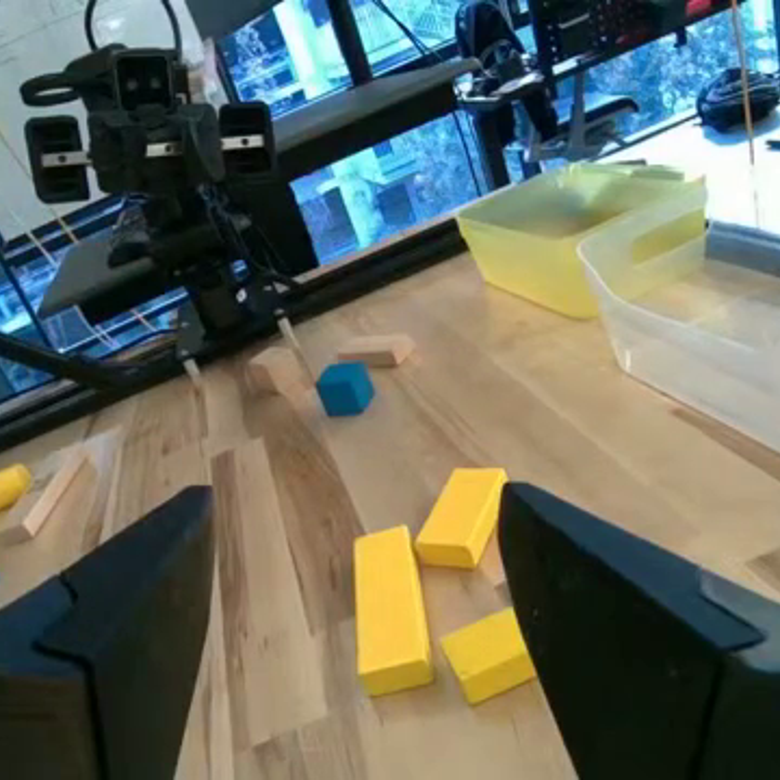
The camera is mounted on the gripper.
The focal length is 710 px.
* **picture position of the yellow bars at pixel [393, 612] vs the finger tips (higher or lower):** lower
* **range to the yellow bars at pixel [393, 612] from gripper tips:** 8.7 in
